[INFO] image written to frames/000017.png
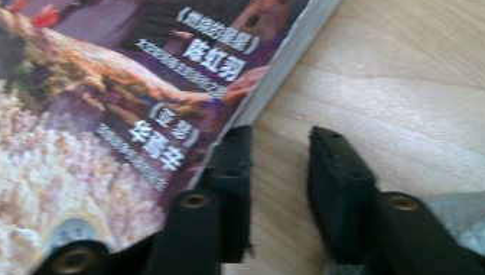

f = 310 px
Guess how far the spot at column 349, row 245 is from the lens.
Maybe 7.6 cm.

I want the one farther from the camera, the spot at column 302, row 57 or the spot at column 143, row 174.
The spot at column 302, row 57, I'd say.

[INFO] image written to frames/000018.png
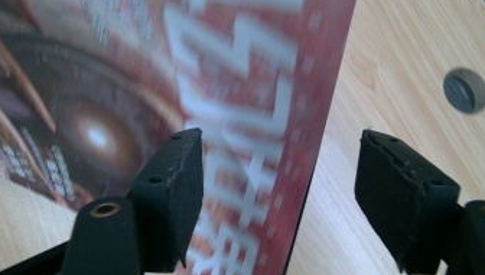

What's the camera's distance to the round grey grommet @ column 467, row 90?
Maybe 30.4 cm.

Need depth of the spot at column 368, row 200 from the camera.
Roughly 9.7 cm.

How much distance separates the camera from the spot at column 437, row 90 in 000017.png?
About 11.0 cm.

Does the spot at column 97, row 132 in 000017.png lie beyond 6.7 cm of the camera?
Yes

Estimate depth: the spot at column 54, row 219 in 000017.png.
I'd say 9.8 cm.

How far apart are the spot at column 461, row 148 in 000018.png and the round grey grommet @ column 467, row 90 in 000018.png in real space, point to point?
It's about 6.2 cm.

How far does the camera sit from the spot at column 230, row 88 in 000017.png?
Maybe 9.2 cm.

